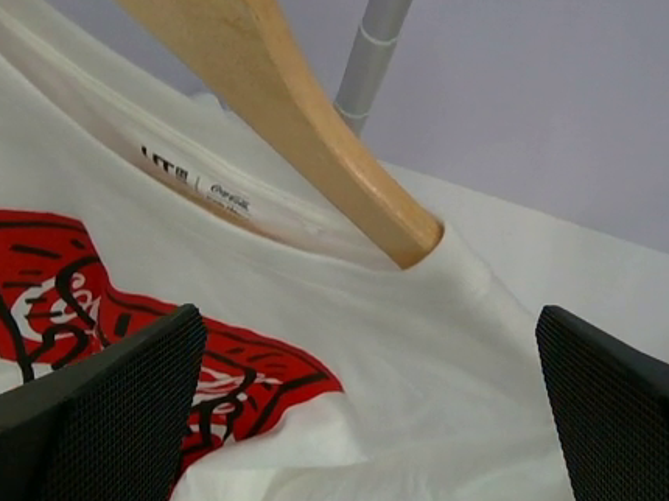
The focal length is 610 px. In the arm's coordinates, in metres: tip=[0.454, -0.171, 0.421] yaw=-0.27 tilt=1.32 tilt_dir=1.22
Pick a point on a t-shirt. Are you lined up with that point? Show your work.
T-shirt: at (367, 395)
Going straight down, the gripper lands at: (246, 449)
Offset right in the image ≈ 0.049 m
Offset up in the image ≈ 0.018 m
Image right, in the arm's axes = (cos(yaw), sin(yaw)) = (cos(-0.27), sin(-0.27)) = (0.964, -0.267)
Image up, in the arm's axes = (-sin(yaw), cos(yaw)) = (0.267, 0.964)
Move = offset right × image right + offset up × image up = 0.049 × (0.964, -0.267) + 0.018 × (0.267, 0.964) = (0.052, 0.004) m
Goal = tip + move = (0.454, -0.171) + (0.052, 0.004) = (0.506, -0.167) m
Distance to move = √(0.052² + 0.004²) = 0.052 m
Lined up (within 0.02 m)? 0.052 ≥ 0.02, so no
